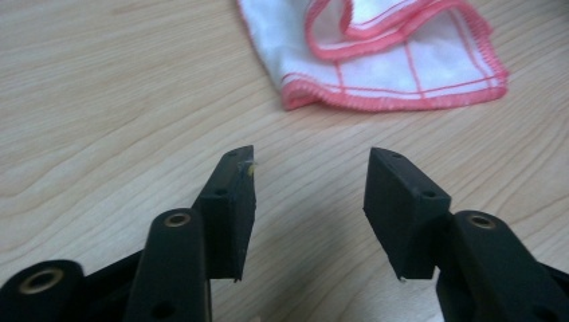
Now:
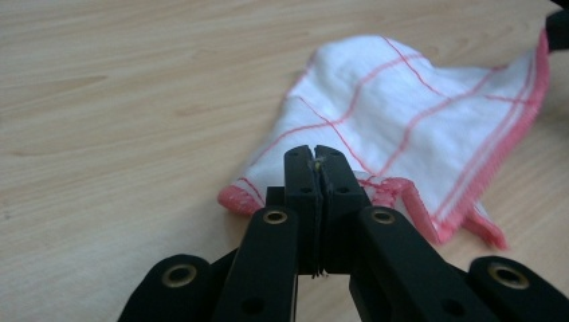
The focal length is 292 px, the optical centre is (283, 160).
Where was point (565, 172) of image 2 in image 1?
[547, 30]
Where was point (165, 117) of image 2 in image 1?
[101, 16]
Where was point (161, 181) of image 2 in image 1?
[94, 70]
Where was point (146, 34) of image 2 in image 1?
out of view
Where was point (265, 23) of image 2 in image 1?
out of view
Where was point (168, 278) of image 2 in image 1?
on the gripper
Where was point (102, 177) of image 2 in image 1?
[35, 71]
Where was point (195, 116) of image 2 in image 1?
[132, 12]
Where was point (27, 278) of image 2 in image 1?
out of view
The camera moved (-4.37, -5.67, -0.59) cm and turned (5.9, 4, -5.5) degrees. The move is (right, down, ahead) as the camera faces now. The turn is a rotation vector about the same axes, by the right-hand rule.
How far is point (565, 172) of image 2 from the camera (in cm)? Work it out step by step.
In image 1: (547, 30)
Lens distortion: small
Corrected for the turn = (547, 30) rotated by (-5.9, -4, 5.5) degrees = (513, 93)
Parallax in y = 93 − 172 = -79 px
Pixels from centre = 93 − 160 = -67 px
Depth = (focal length × move down − pixels from centre × move ahead) / parallax = (292 × (-5.67) − (-67) × (-0.59)) / (-79) = (-1655.64 − 39.53) / (-79) = -1695.17 / (-79) = 21.5 cm
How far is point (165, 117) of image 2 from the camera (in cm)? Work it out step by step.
In image 1: (101, 16)
Lens distortion: small
Corrected for the turn = (101, 16) rotated by (-5.9, -4, 5.5) degrees = (95, 29)
Parallax in y = 29 − 117 = -88 px
Pixels from centre = 29 − 160 = -131 px
Depth = (focal length × move down − pixels from centre × move ahead) / parallax = (292 × (-5.67) − (-131) × (-0.59)) / (-88) = (-1655.64 − 77.29) / (-88) = -1732.93 / (-88) = 19.7 cm
